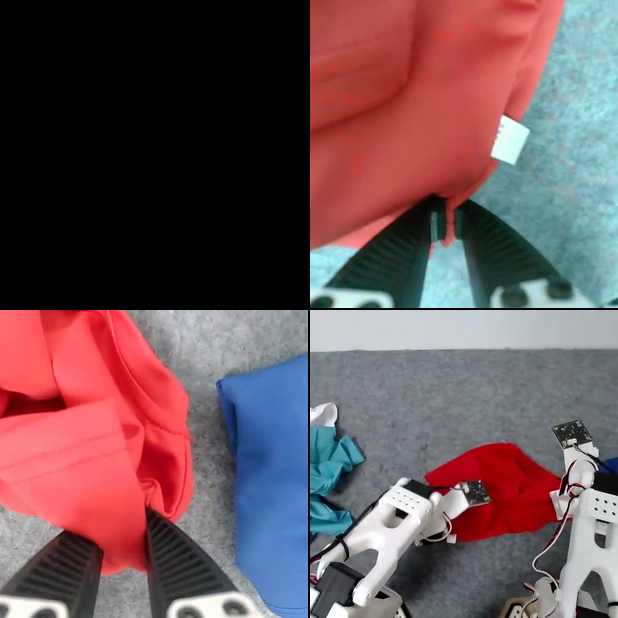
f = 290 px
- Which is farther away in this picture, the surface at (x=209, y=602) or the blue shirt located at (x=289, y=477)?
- Of the pair the surface at (x=209, y=602) and the blue shirt located at (x=289, y=477), the one farther out is the blue shirt located at (x=289, y=477).
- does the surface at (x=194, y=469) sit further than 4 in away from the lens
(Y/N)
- Y.
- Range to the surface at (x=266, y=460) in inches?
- From the viewpoint of this photo, the surface at (x=266, y=460) is 6.6 in away.
